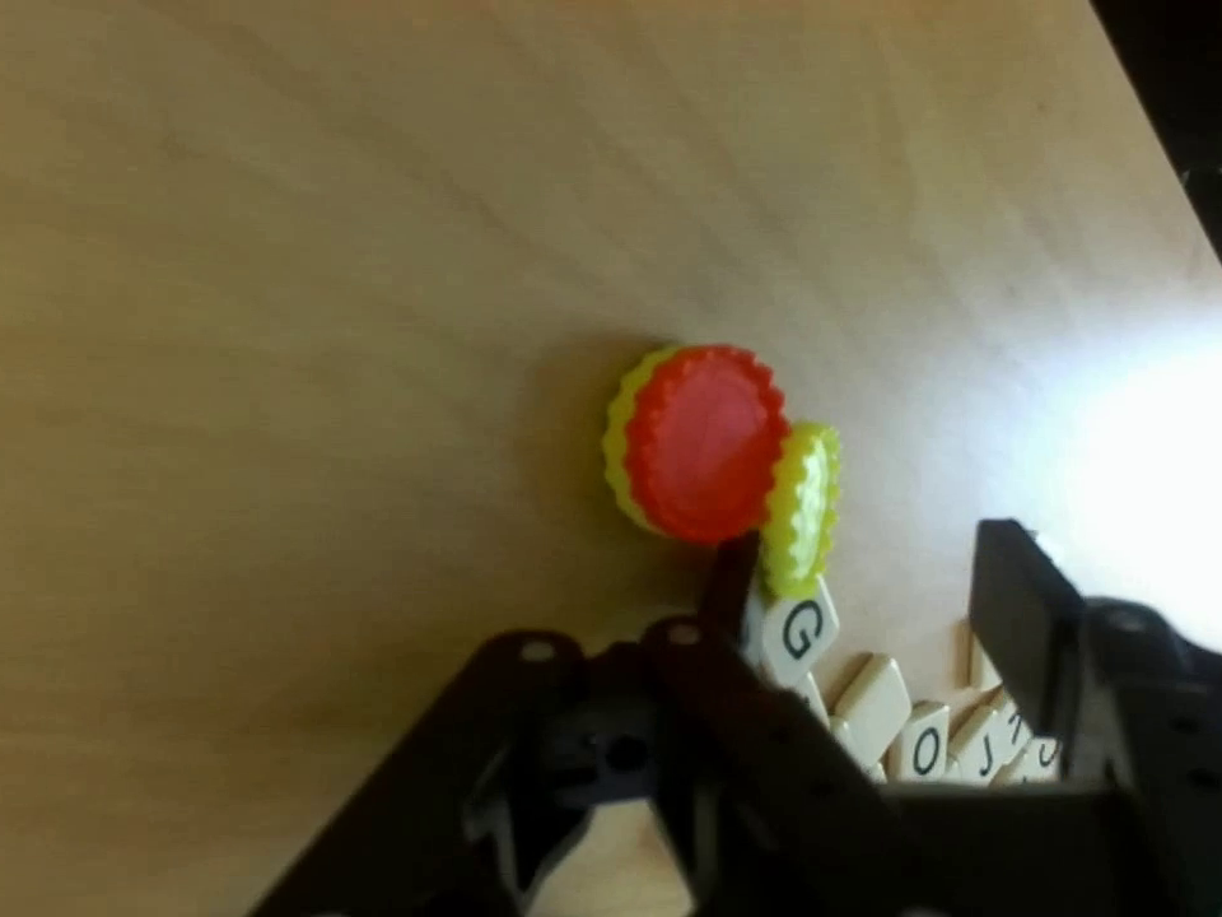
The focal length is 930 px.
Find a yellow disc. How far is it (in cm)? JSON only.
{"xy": [802, 508], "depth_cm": 14.8}
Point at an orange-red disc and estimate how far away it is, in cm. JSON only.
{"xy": [709, 445], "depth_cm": 14.2}
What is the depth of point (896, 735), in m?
0.209
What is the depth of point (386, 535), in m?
0.121
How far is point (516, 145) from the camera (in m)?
0.126
